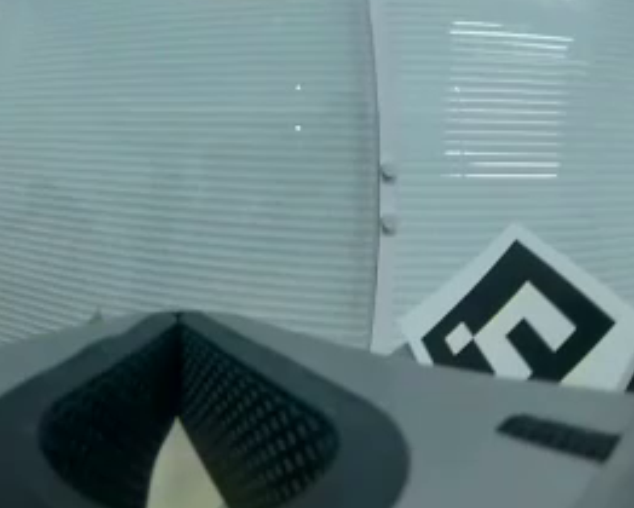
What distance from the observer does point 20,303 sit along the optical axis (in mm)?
651

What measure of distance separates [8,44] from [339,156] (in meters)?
0.836

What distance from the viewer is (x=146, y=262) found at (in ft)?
2.165

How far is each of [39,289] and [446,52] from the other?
96.6 centimetres

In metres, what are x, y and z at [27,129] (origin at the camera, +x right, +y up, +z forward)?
(-0.627, 0.248, 0.599)

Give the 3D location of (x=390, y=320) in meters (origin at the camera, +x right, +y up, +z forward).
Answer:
(0.130, -0.118, 0.702)

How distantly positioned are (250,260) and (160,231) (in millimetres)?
178

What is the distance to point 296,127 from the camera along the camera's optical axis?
0.651 meters

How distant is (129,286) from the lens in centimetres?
66.4

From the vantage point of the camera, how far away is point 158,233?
2.150 feet

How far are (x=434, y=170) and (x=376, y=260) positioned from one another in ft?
0.618

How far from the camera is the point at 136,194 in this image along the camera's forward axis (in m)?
0.641

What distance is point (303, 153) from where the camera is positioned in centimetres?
65.8

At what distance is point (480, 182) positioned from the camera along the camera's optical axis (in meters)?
0.692

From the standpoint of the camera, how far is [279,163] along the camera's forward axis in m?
0.657

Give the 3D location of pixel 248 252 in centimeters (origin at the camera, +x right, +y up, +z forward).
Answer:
(-12.2, 0.0, 67.3)

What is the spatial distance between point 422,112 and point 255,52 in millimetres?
334

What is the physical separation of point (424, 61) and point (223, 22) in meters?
0.401
